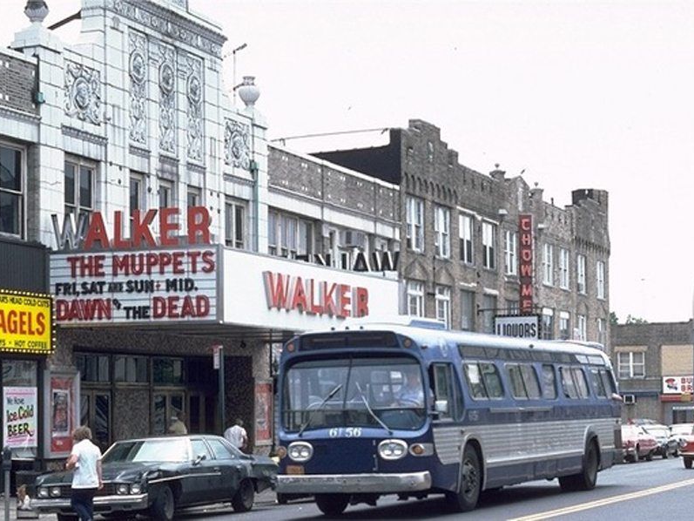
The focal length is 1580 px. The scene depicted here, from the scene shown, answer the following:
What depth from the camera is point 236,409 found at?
40.6 meters

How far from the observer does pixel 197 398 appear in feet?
130

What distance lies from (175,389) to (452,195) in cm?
1910

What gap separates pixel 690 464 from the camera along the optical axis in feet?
142

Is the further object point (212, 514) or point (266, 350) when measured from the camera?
point (266, 350)

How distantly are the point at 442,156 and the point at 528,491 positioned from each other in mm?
25428

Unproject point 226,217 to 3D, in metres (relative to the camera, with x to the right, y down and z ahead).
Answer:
(-3.03, -1.09, 39.70)

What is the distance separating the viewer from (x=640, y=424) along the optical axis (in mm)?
60311

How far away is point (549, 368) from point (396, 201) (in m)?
22.1

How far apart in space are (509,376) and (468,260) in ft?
96.3

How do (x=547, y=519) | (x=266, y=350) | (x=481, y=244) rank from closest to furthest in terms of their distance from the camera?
(x=547, y=519), (x=266, y=350), (x=481, y=244)

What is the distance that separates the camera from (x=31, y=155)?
32230 mm

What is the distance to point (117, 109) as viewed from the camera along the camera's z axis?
34.7 meters

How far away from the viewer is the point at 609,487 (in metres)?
31.3

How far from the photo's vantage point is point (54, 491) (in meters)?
23.7

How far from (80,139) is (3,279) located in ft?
13.1

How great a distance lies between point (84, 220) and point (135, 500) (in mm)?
10873

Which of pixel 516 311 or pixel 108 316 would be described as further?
pixel 516 311

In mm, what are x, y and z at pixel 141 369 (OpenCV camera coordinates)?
(-4794, 2550, 36730)

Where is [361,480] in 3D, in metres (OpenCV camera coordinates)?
(0.21, 3.17, 22.74)

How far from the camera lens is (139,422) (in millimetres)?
36511

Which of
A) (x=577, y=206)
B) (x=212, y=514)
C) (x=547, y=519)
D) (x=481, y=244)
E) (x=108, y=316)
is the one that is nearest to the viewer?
(x=547, y=519)
